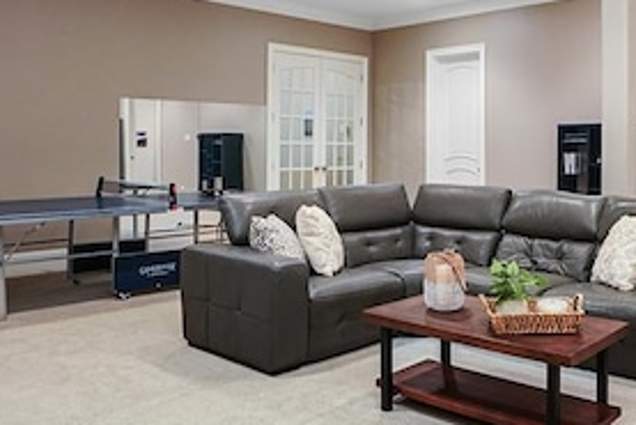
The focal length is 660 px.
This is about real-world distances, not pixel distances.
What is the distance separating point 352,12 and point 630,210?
574cm

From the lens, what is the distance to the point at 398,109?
8637 millimetres

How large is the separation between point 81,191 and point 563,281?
4.92 meters

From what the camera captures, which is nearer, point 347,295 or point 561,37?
point 347,295

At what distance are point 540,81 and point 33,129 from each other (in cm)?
495

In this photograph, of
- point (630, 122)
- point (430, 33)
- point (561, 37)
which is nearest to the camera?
point (630, 122)

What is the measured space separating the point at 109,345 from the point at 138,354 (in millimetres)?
311

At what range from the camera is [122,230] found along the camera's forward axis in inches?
283

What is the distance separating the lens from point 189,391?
11.5 feet

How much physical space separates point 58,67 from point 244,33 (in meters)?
1.96

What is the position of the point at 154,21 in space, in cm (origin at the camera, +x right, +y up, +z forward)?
(-158, 197, 725)

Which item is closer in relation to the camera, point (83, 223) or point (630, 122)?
point (630, 122)

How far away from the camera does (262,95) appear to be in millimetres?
7972

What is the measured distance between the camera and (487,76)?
24.6ft

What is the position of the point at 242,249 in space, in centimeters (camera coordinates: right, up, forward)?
(-39, -20, 407)

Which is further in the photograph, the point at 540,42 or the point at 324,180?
the point at 324,180

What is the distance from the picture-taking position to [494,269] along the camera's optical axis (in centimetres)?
266

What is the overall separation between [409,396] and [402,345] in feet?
3.67

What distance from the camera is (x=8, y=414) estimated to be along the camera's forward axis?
340 cm

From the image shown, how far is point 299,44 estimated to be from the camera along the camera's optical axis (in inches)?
325

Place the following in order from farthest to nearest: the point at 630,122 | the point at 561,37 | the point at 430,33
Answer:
1. the point at 430,33
2. the point at 561,37
3. the point at 630,122

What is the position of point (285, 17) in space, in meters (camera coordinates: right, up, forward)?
(-0.33, 2.36, 8.12)

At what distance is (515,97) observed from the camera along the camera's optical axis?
7199 millimetres
